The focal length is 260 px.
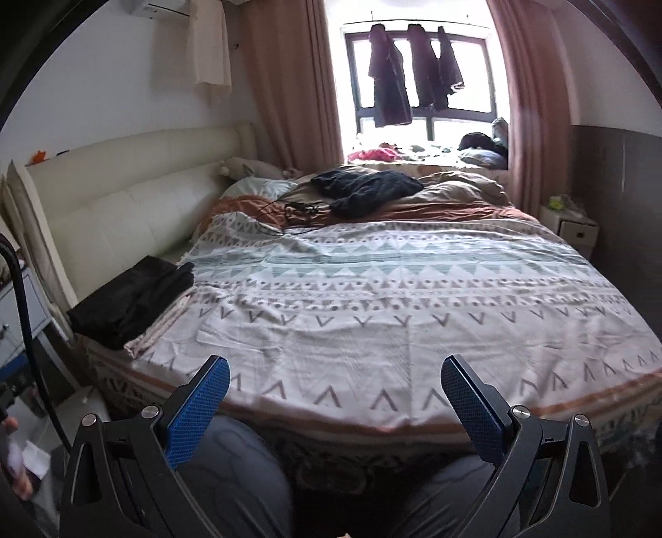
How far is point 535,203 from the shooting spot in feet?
4.32

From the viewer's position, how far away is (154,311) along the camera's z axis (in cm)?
48.5

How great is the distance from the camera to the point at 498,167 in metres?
1.44

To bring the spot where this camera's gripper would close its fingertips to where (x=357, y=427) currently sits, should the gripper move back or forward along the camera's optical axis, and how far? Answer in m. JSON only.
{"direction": "forward", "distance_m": 0.169}

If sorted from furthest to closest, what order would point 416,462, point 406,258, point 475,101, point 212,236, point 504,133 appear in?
point 475,101 → point 504,133 → point 212,236 → point 406,258 → point 416,462

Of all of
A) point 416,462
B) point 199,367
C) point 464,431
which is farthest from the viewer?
point 199,367

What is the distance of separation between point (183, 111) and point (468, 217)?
5.733 feet

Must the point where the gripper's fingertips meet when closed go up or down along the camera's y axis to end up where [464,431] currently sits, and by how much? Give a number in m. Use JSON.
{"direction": "down", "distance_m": 0.160}

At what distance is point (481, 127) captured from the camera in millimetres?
1964

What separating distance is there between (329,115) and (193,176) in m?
0.99

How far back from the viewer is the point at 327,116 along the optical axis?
148.7cm

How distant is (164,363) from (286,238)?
2.119 ft

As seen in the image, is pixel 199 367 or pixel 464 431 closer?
pixel 464 431

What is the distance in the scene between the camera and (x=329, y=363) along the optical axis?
0.40 m

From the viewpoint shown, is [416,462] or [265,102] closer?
[416,462]

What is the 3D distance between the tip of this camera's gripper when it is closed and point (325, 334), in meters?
0.35

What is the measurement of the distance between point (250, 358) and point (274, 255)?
48.9 cm

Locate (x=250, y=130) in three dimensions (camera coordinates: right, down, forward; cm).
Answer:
(-64.3, -118.7, 162.6)

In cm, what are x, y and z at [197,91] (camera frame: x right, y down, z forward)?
(-94.1, -132.7, 117.3)

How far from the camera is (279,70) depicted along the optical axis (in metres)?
1.33

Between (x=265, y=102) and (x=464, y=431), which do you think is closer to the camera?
(x=464, y=431)

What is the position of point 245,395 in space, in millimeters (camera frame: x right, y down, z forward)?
(-135, 167, 344)

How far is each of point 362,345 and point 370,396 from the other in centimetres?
11.0

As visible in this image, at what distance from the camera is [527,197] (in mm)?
1332

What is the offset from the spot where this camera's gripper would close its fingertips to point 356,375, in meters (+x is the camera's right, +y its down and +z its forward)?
(0.033, 0.104, 0.248)

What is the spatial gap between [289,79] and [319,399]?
77.19 inches

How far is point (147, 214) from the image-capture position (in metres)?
0.87
